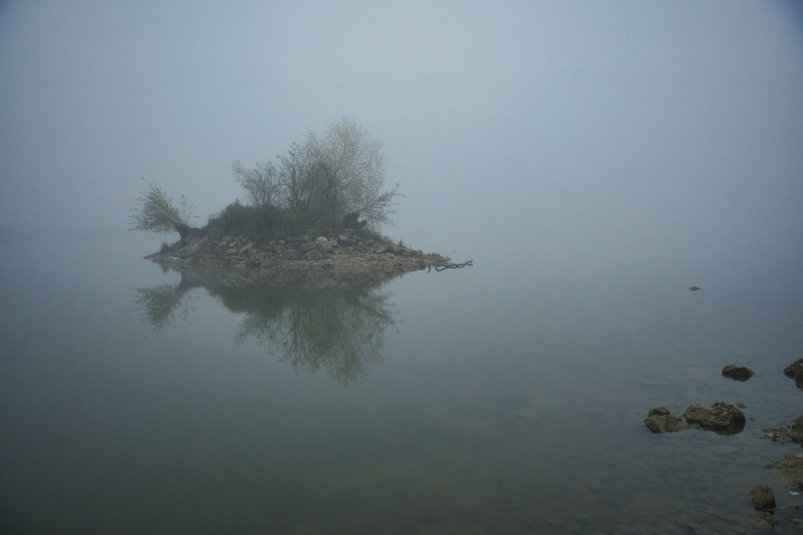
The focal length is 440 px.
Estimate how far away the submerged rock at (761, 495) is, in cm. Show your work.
Edge pixels: (763, 483), (763, 510)
Real size ≈ 17.3 cm
Size in the image = 510 - 483 = 27 px
Distance from the camera = focal length × real size / size in the image = 440 × 17.3 / 27 = 281.9 cm
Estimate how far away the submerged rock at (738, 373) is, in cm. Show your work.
Edge pixels: (722, 368), (754, 375)
Real size ≈ 38.4 cm
Size in the image = √((754 - 722)² + (375 - 368)²) = 33 px
Distance from the camera = focal length × real size / size in the image = 440 × 38.4 / 33 = 512.0 cm
